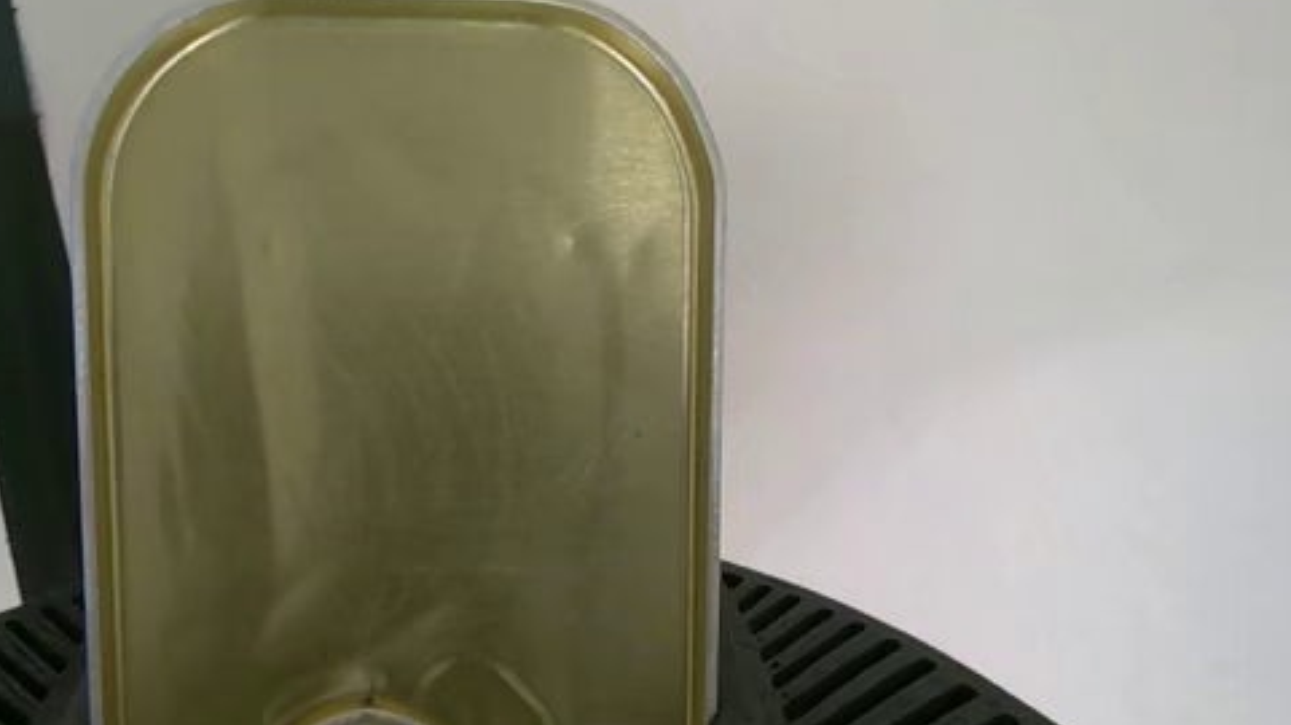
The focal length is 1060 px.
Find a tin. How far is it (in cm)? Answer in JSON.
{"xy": [406, 361], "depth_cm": 8.8}
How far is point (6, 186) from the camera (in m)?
0.173
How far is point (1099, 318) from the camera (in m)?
0.185
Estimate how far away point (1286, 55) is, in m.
0.185
